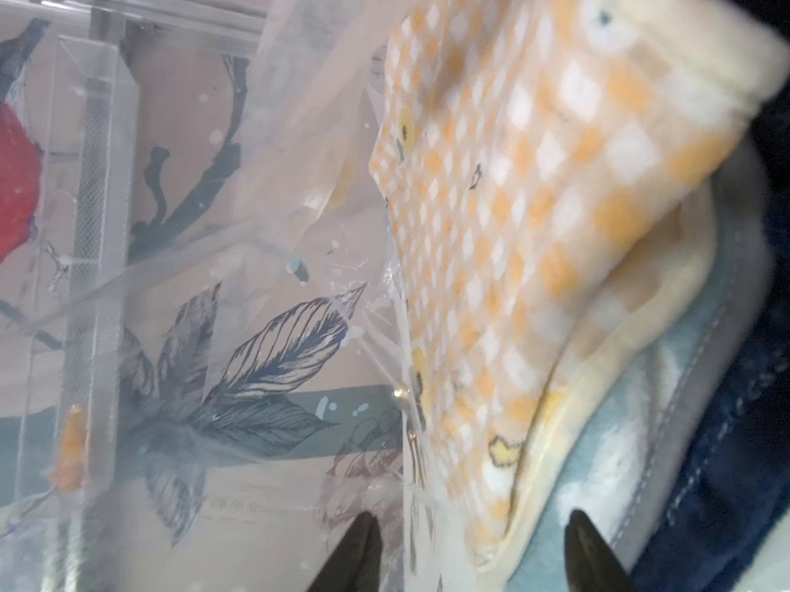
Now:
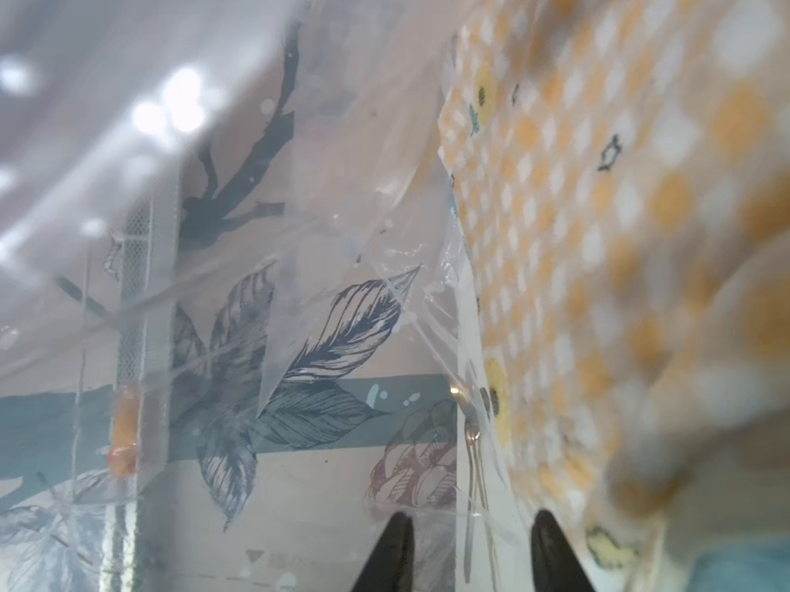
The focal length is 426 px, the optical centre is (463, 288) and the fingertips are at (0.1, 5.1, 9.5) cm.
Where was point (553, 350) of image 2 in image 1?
[447, 323]
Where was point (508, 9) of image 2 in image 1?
[419, 66]
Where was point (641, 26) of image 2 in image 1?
[492, 90]
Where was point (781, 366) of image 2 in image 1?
[564, 299]
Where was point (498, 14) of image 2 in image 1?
[412, 69]
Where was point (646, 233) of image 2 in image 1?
[492, 230]
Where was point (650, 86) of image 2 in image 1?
[493, 133]
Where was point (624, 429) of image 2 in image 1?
[484, 365]
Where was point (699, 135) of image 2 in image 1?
[509, 166]
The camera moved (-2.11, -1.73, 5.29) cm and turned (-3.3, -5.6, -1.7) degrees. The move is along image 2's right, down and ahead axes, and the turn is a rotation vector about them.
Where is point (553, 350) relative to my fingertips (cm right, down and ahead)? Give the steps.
In image 1: (447, 323)
Lens distortion: small
Without the rotation = (447, 323) rotated by (3.3, 5.6, 1.7) degrees = (488, 299)
Disparity in x = 488 - 553 = -65 px
Pixels from centre = 488 - 463 = 25 px
Depth = (focal length * move right - pixels from centre * move ahead) / disparity = (426 * (-2.11) - 25 * 5.29) / (-65) = (-898.86 - 132.25) / (-65) = -1031.11 / (-65) = 15.9 cm
Right of the camera ≈ 3.3 cm
Down from the camera ≈ 2.1 cm
From the fingertips = (right, down, depth) - fingertips = (3.3, 2.1, 15.9) - (0.1, 5.1, 9.5) = (3.2, -3.0, 6.4) cm
Between the fingers? no
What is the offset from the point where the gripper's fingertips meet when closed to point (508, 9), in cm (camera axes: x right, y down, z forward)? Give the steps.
In image 1: (419, 66)
Lens distortion: small
Without the rotation = (419, 66) rotated by (3.3, 5.6, 1.7) degrees = (467, 34)
Disparity in x = 467 - 508 = -41 px
Pixels from centre = 467 - 463 = 4 px
Depth = (focal length * move right - pixels from centre * move ahead) / disparity = (426 * (-2.11) - 4 * 5.29) / (-41) = (-898.86 - 21.16) / (-41) = -920.02 / (-41) = 22.4 cm
Right of the camera ≈ 2.3 cm
Down from the camera ≈ -13.7 cm
From the fingertips = (right, down, depth) - fingertips = (2.3, -13.7, 22.4) - (0.1, 5.1, 9.5) = (2.2, -18.8, 12.9) cm
Between the fingers? no
